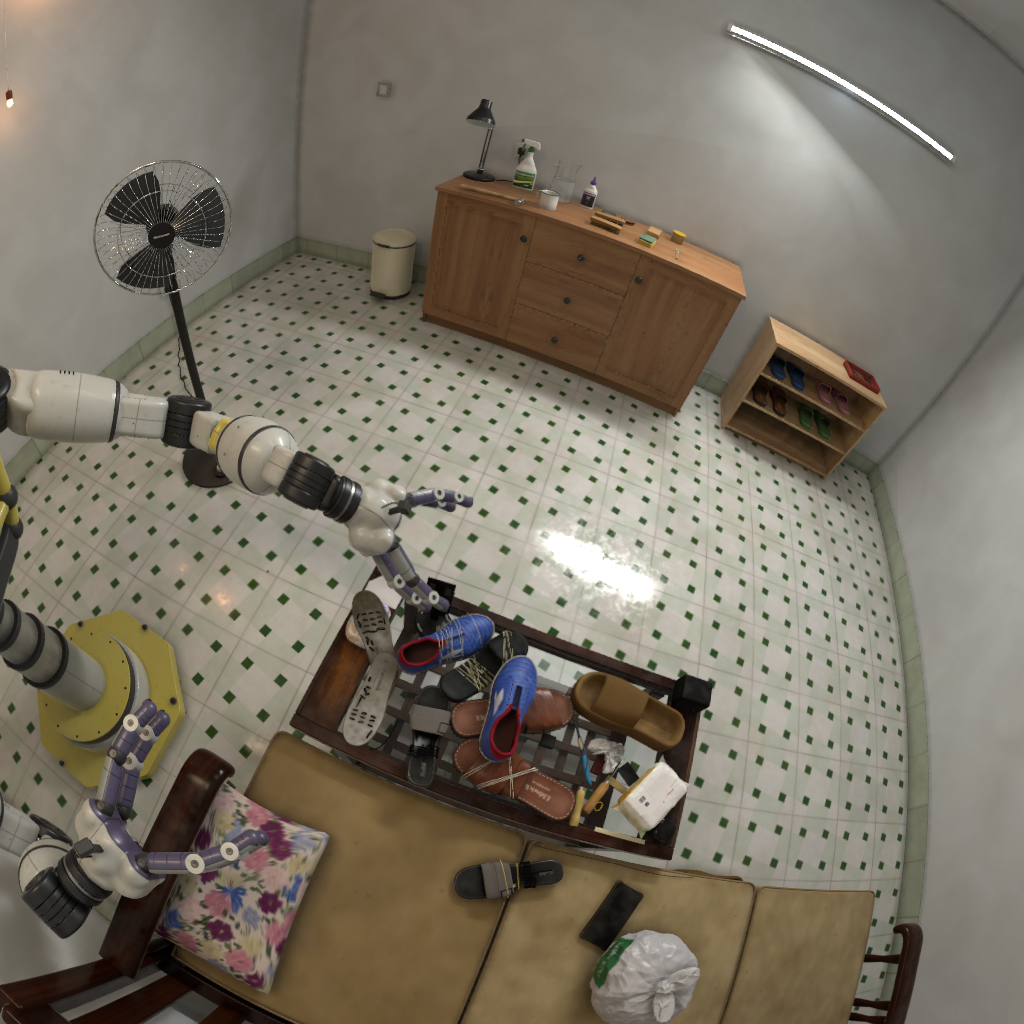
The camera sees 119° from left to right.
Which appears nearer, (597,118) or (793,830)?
(793,830)

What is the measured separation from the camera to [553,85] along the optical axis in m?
1.735

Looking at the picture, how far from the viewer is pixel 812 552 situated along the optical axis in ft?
7.016

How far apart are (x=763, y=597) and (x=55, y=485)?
10.190ft

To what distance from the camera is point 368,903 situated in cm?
74.0

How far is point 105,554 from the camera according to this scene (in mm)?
1380

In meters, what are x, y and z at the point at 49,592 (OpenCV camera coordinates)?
(-1.700, 0.296, 1.223)

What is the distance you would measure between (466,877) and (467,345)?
2.348m

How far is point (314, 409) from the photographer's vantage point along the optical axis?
2004 mm

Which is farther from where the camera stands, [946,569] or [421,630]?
[946,569]

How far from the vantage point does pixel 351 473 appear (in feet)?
6.046

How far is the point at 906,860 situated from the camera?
1209 mm

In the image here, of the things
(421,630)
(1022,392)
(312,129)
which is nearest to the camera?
(421,630)

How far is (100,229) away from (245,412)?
114.9cm

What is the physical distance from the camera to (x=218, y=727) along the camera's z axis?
1.183 m

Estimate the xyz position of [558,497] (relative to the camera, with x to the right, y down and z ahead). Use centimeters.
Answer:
(18.9, -5.9, 198.9)

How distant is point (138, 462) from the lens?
5.375 ft

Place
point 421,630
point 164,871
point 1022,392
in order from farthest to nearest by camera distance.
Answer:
point 1022,392 → point 421,630 → point 164,871

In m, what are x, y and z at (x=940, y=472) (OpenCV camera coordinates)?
(2.366, -0.218, 1.985)

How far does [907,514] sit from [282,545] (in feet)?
10.317

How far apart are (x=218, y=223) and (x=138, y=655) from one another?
1.317 m

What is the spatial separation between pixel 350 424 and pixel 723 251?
2020 millimetres

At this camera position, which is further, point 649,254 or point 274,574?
point 649,254
